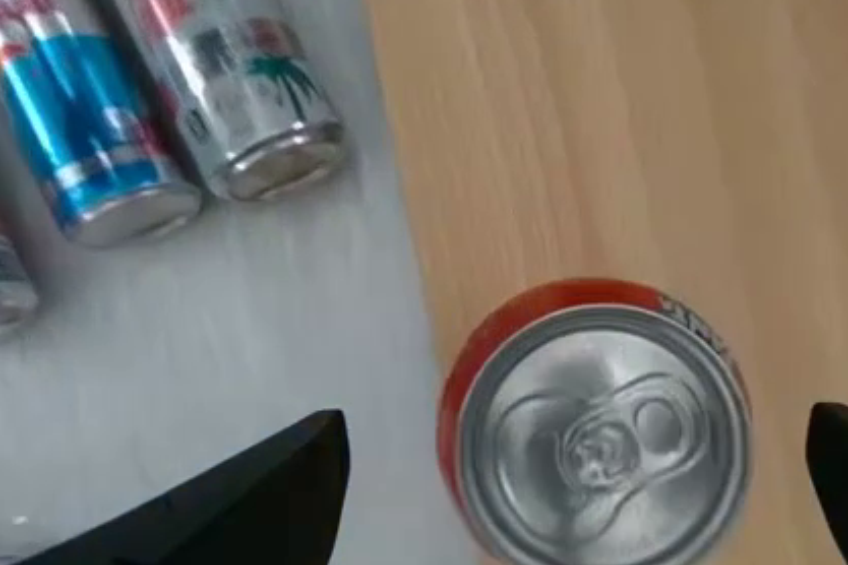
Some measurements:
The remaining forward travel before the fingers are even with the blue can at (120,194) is 5.9 in.
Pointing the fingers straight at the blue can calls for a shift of 6.1 in to the left and 0.7 in up.
